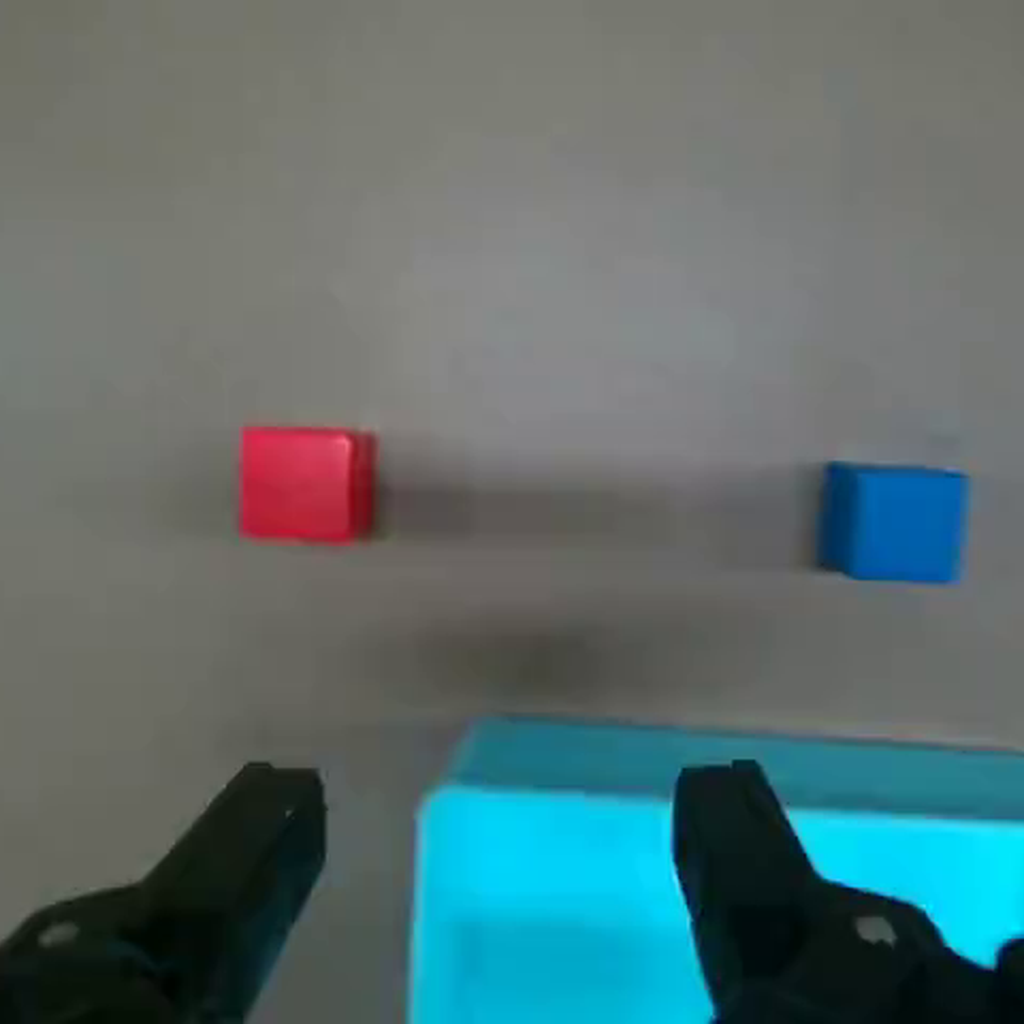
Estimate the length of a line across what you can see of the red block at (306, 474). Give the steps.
Physical span ~ 4.8 cm
Edge pixels: (304, 539), (309, 429)
Span in pixels = sqrt((309 - 304)**2 + (539 - 429)**2) = 110 px
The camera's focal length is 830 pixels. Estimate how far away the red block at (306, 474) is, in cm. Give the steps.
Depth = focal length * physical span / span in pixels = 830 * 4.8 / 110 = 36.2 cm
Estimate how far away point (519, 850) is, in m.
0.43
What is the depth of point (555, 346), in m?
0.40
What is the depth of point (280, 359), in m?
0.40
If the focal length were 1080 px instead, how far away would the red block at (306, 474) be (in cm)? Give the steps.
Depth = focal length * physical span / span in pixels = 1080 * 4.8 / 110 = 47.1 cm
